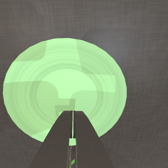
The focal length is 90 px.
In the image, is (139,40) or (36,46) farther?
(139,40)

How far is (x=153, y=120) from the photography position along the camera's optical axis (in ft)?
0.56

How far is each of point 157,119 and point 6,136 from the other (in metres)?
0.25

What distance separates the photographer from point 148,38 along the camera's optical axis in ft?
0.39

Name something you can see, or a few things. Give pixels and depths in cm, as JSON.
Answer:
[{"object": "plate", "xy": [64, 86], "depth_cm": 12.1}]

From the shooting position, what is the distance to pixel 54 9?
0.09m

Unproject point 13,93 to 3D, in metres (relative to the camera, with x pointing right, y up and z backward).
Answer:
(-0.084, -0.012, -0.104)

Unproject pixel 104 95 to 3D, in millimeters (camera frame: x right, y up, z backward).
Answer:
(27, -15, -129)

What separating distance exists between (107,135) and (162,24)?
0.17 m

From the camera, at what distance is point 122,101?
12.5 cm

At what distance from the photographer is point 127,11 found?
10.5 centimetres

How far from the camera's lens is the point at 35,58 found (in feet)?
0.31

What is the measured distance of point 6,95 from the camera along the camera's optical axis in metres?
0.10

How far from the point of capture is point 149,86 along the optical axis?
144 millimetres

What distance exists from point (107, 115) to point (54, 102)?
78mm

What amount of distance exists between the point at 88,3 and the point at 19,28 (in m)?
0.08
